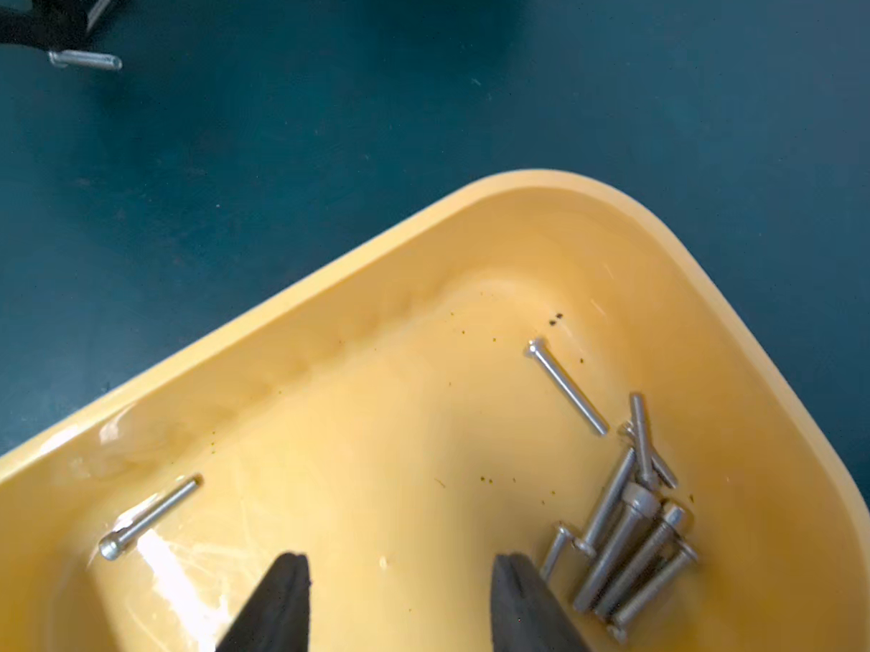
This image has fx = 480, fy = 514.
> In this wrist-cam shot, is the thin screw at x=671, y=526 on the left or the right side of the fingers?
right
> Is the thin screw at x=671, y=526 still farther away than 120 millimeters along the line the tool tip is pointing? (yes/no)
No.
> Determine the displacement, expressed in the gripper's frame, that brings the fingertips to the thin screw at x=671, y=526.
107 millimeters to the right / 63 millimeters down / 69 millimeters forward.
